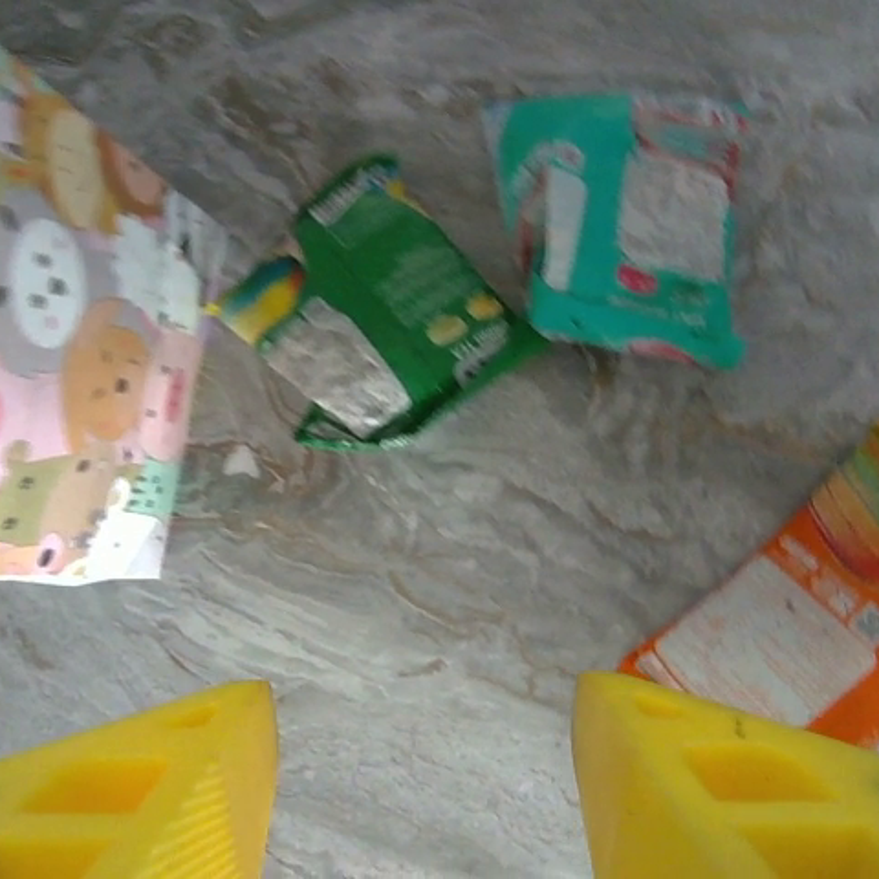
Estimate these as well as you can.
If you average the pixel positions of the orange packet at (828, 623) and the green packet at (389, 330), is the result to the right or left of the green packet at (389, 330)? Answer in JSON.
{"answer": "right"}
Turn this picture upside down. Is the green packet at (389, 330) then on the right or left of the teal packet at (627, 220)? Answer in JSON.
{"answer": "right"}
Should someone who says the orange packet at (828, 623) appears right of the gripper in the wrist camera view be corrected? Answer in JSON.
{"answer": "no"}
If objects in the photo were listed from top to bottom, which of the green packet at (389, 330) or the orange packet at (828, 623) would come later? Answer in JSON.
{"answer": "the orange packet"}
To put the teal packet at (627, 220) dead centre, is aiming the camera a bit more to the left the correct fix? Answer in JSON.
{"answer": "no"}
